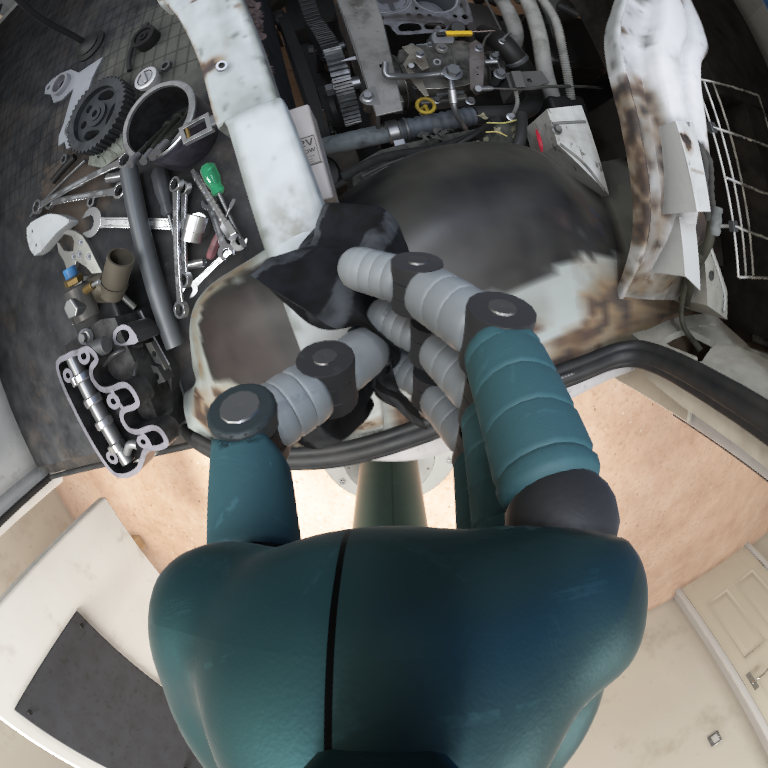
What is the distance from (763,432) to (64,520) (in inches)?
100.16

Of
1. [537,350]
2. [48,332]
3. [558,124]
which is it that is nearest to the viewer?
[537,350]

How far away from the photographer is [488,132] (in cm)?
34.9

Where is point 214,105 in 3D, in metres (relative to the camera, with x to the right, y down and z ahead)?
(-0.118, -0.194, 0.170)

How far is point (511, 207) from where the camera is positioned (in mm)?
278

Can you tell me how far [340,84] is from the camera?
337 millimetres

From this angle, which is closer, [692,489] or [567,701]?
[567,701]

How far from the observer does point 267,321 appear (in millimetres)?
323

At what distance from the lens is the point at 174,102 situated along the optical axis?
11.30 inches

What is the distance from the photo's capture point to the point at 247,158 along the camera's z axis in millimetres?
177

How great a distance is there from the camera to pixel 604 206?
0.309 metres

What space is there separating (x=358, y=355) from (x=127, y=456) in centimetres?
41.8

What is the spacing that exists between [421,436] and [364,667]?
13.54 inches

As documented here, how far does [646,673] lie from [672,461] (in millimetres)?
1553

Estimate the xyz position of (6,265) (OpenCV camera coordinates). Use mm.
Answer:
(-723, -227, 361)

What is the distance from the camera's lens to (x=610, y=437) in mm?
1181

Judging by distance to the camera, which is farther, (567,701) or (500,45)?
(500,45)

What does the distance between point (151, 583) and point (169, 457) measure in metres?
0.619

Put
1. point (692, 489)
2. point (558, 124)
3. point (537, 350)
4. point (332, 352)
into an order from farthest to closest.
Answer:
point (692, 489), point (558, 124), point (332, 352), point (537, 350)

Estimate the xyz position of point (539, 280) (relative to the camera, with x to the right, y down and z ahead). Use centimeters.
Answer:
(15.2, -10.1, 31.0)

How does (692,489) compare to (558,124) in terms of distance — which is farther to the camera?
(692,489)

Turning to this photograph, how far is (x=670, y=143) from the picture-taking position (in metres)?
0.179

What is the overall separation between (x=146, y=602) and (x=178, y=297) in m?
0.818
